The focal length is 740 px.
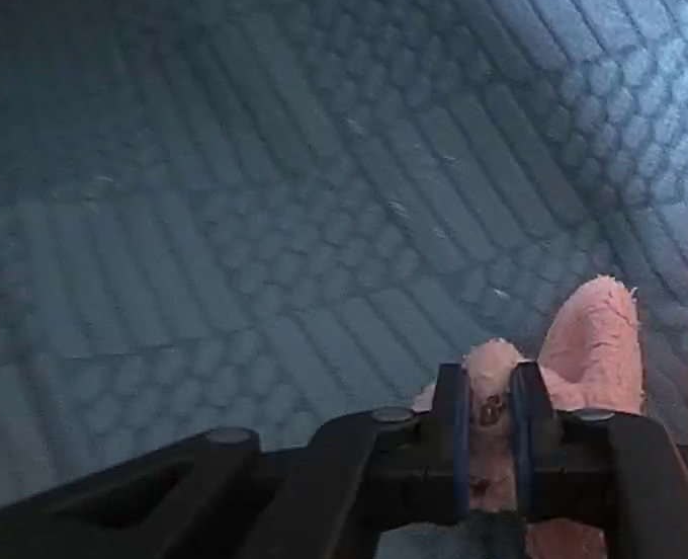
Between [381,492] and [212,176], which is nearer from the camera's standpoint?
[381,492]

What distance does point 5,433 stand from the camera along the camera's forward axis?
0.190 meters

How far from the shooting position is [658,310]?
259 mm

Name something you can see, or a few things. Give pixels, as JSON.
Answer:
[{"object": "small pink plush toy", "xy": [587, 350]}]

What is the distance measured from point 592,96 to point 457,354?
0.324 feet

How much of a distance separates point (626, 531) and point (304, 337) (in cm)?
16.8

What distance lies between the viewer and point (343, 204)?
26.2 centimetres

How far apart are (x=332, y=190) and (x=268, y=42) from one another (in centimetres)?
6.1

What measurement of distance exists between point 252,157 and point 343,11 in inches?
2.46

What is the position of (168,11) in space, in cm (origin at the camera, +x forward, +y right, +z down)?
(26.9, -7.1, -10.1)

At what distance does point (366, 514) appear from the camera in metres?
0.087

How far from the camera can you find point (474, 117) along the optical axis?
0.261m

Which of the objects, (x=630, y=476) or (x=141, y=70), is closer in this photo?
(x=630, y=476)

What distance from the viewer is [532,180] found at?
26.3 cm

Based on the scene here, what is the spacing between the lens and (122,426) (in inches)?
7.87

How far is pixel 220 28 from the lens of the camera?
0.267 metres

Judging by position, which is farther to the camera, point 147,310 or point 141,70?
point 141,70

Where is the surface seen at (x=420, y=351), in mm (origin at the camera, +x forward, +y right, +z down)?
(232, 24, 23)
